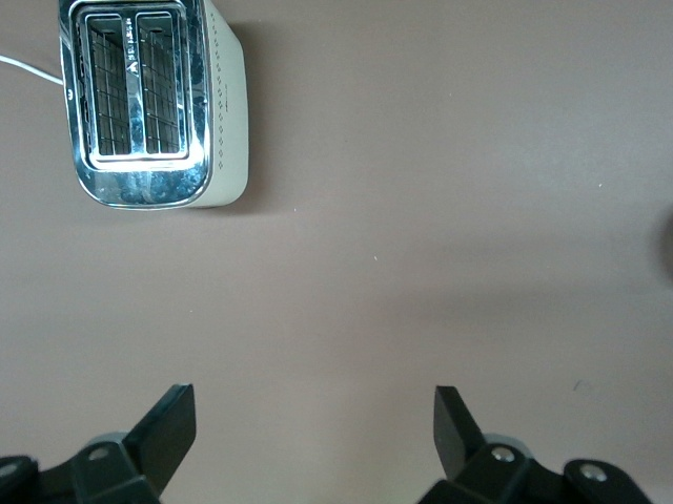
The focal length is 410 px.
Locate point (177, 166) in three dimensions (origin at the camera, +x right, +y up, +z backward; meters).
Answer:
(-0.171, 0.095, -0.427)

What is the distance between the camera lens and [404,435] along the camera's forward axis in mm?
643

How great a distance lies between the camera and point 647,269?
0.600 metres

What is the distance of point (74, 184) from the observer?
0.607 m

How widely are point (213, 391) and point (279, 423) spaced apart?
0.380 ft

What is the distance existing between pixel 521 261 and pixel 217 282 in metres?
0.457

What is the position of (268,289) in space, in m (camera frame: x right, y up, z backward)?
(-0.108, -0.050, -0.619)

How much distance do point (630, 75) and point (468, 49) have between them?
0.750ft

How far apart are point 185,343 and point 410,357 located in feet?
1.149

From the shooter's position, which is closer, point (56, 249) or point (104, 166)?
point (104, 166)

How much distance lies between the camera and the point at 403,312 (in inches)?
24.32

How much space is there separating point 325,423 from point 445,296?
0.276 m

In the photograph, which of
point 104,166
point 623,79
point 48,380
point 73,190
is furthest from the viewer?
point 48,380

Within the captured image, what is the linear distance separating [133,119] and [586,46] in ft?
1.961

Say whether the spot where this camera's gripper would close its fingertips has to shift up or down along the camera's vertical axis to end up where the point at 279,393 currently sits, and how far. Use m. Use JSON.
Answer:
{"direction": "down", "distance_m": 0.153}

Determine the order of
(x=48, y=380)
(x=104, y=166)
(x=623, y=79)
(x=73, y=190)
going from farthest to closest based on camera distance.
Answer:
1. (x=48, y=380)
2. (x=73, y=190)
3. (x=623, y=79)
4. (x=104, y=166)

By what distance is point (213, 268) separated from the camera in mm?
618

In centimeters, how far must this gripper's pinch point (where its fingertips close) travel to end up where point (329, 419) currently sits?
51.8

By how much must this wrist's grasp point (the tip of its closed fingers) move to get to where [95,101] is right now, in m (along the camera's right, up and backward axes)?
(-0.254, 0.230, -0.273)

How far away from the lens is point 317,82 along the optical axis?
22.77 inches

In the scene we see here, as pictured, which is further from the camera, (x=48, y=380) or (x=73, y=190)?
(x=48, y=380)

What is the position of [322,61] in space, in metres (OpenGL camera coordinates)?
(-0.025, 0.277, -0.575)

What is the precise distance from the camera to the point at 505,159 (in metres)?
0.585

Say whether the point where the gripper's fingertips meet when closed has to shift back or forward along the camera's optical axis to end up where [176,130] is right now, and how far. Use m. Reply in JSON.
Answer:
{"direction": "forward", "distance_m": 0.302}

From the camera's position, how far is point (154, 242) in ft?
2.019

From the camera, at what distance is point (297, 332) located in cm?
62.7

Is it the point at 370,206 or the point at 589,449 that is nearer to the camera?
the point at 370,206
